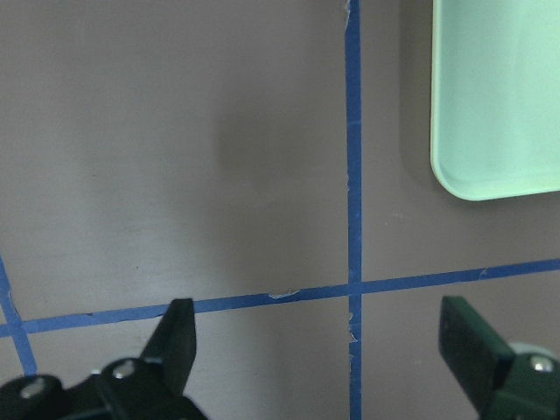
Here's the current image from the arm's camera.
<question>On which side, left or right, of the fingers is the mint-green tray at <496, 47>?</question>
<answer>right</answer>
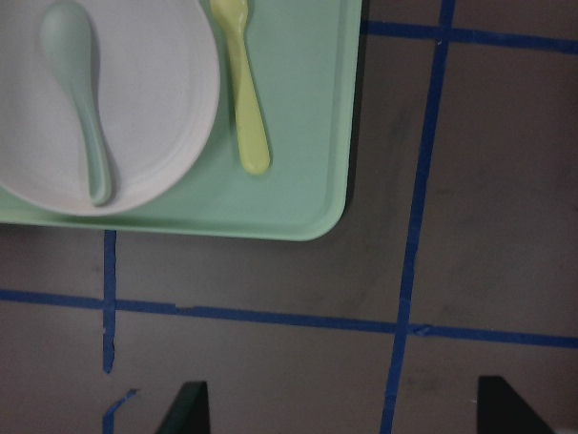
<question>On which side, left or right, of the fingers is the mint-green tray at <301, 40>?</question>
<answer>left</answer>
